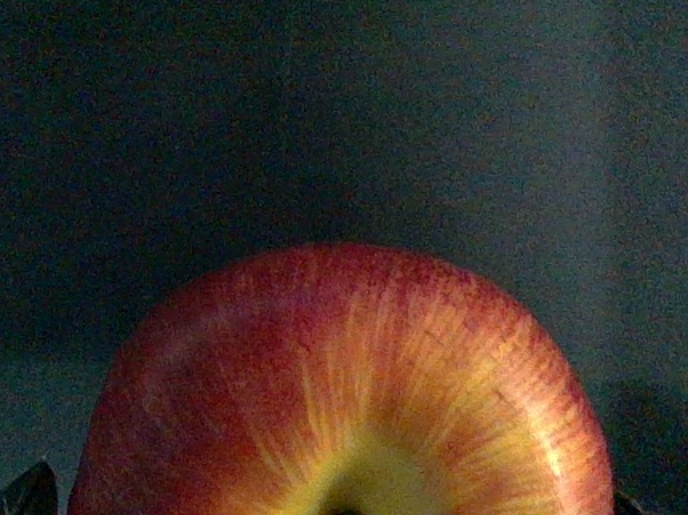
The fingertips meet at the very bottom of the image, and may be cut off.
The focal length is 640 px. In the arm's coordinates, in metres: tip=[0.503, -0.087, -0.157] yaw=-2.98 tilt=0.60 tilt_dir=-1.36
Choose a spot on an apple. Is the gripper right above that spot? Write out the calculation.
Apple: at (236, 421)
Spot straight below the gripper: (315, 491)
Offset right in the image ≈ -0.010 m
Offset up in the image ≈ 0.012 m
Image right, in the arm's axes = (cos(yaw), sin(yaw)) = (cos(-2.98), sin(-2.98)) = (-0.987, -0.161)
Image up, in the arm's axes = (-sin(yaw), cos(yaw)) = (0.161, -0.987)
Move = offset right × image right + offset up × image up = -0.010 × (-0.987, -0.161) + 0.012 × (0.161, -0.987) = (0.012, -0.010) m
New position = tip + move = (0.503, -0.087) + (0.012, -0.010) = (0.515, -0.097) m
Length of the move = √(0.012² + (-0.010)²) = 0.016 m
Lined up (within 0.02 m)? 0.016 < 0.02, so yes
